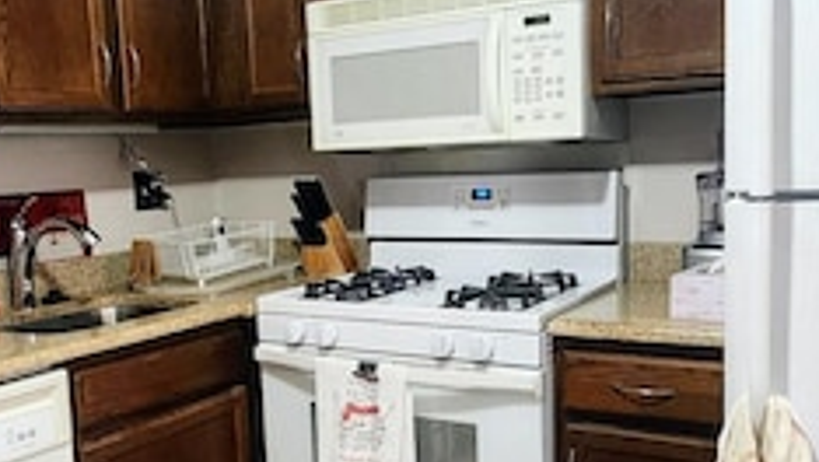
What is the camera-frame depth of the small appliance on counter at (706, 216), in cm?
234.0
